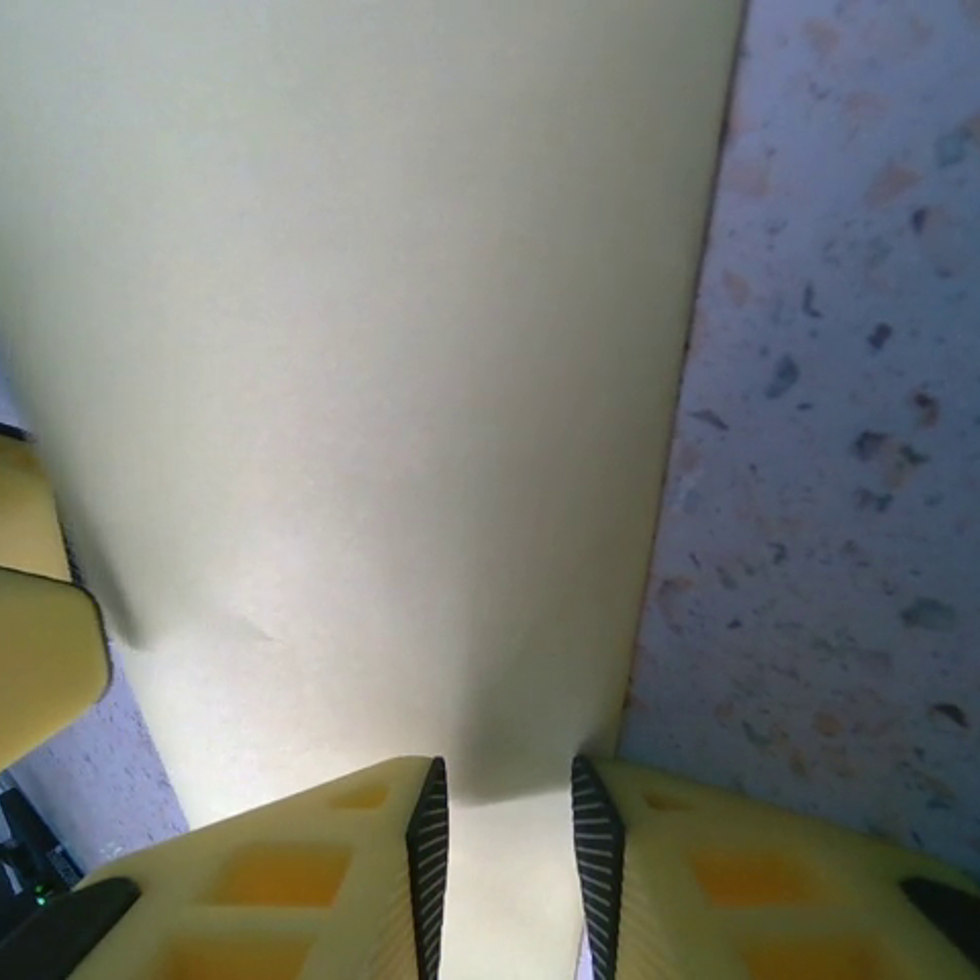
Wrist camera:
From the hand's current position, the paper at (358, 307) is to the left.
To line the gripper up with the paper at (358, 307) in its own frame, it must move 55 mm up.
